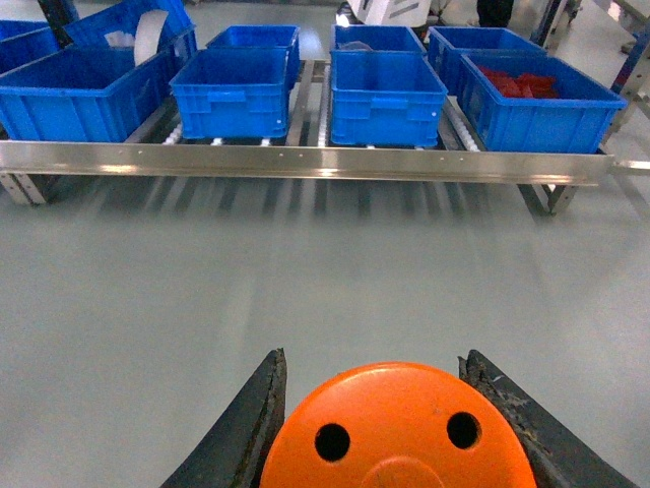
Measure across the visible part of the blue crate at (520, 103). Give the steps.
Physical size ≈ 51.9 cm
Opposite edges: (458, 101), (621, 107)
Size in pixels = √((621 − 458)² + (107 − 101)²) = 163 px
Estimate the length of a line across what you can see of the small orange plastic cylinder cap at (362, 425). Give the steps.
Physical size ≈ 3.8 cm
Opposite edges: (283, 425), (508, 425)
Size in pixels = 508 − 283 = 225 px
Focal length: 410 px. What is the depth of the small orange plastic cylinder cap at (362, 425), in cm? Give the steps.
Distance from the camera = focal length × physical size ÷ size in pixels = 410 × 3.8 ÷ 225 = 6.9 cm
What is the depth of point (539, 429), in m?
0.069
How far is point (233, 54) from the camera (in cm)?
147.3
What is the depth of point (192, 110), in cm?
118.4
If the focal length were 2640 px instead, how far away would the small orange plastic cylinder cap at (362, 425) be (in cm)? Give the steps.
Distance from the camera = focal length × physical size ÷ size in pixels = 2640 × 3.8 ÷ 225 = 44.6 cm
